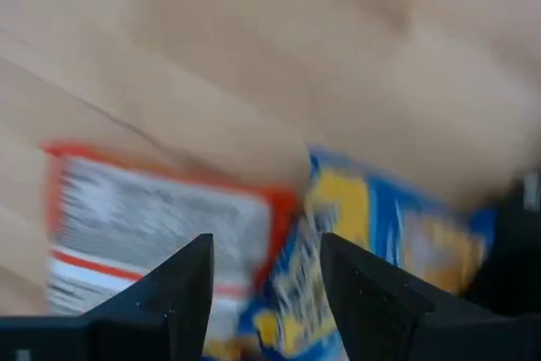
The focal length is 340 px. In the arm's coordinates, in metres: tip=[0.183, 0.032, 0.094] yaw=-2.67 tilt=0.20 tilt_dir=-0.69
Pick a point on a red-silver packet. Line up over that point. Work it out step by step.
Red-silver packet: at (159, 228)
Spot straight below the gripper: (269, 191)
Offset right in the image ≈ -0.060 m
Offset up in the image ≈ -0.017 m
Image right, in the arm's axes = (cos(yaw), sin(yaw)) = (cos(-2.67), sin(-2.67)) = (-0.891, -0.454)
Image up, in the arm's axes = (-sin(yaw), cos(yaw)) = (0.454, -0.891)
Move = offset right × image right + offset up × image up = -0.060 × (-0.891, -0.454) + (-0.017) × (0.454, -0.891) = (0.046, 0.042) m
Goal = tip + move = (0.183, 0.032) + (0.046, 0.042) = (0.229, 0.074) m
Length of the move = √(0.046² + 0.042²) = 0.062 m
Lined up before the move (within 0.02 m)? 0.062 ≥ 0.02, so no
